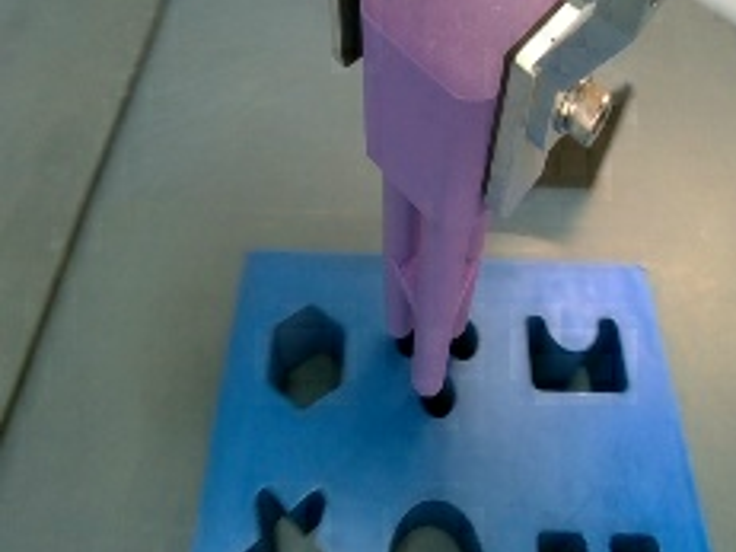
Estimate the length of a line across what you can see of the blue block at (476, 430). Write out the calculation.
True span ~ 22.4 cm
Edge pixels: (215, 430), (680, 430)
Apparent span = 680 - 215 = 465 px
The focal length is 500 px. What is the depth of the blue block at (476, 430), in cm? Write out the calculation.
Depth = focal length * true span / apparent span = 500 * 22.4 / 465 = 24.1 cm
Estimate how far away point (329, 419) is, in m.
0.240
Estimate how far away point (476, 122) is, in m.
0.137
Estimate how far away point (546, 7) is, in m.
0.135
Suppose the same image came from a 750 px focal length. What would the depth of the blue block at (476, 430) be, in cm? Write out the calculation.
Depth = focal length * true span / apparent span = 750 * 22.4 / 465 = 36.1 cm
